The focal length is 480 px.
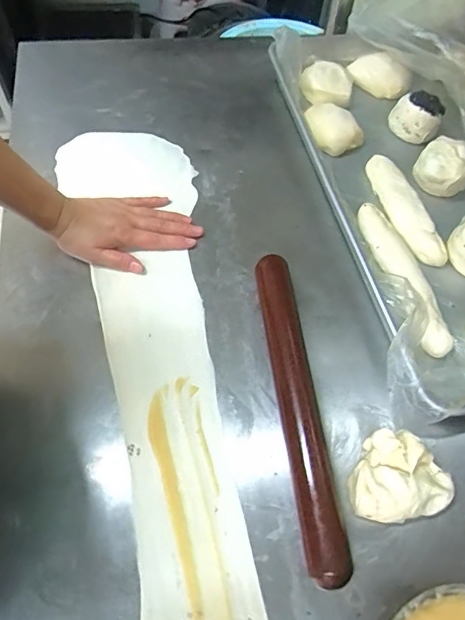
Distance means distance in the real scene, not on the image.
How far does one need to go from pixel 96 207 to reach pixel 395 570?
48.5cm

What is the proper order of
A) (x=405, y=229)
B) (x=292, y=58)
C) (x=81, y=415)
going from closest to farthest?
(x=81, y=415), (x=405, y=229), (x=292, y=58)

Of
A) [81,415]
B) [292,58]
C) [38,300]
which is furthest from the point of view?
[292,58]

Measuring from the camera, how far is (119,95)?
713 millimetres

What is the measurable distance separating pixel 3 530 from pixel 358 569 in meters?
0.314

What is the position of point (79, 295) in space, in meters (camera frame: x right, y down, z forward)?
(-0.173, -0.017, 0.541)

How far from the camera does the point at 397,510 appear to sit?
16.68 inches

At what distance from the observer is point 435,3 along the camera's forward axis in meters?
0.786

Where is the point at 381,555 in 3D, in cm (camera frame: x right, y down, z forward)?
(13.5, 22.2, 43.5)

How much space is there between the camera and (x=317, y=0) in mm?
1517

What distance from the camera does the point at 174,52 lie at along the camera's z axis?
0.775m

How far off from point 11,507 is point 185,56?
2.280 feet

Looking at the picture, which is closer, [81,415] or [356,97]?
[81,415]

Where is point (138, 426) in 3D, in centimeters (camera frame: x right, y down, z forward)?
(-9.2, 11.4, 47.0)

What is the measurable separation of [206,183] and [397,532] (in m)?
0.457

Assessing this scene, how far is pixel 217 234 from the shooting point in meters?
0.594

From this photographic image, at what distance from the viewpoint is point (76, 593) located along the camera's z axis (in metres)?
0.399

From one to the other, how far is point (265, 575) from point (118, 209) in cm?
41.3

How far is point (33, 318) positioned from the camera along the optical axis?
526 mm

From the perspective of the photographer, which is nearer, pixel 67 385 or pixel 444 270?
pixel 67 385

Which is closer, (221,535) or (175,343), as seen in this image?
(221,535)

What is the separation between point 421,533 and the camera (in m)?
0.445

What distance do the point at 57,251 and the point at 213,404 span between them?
261 mm
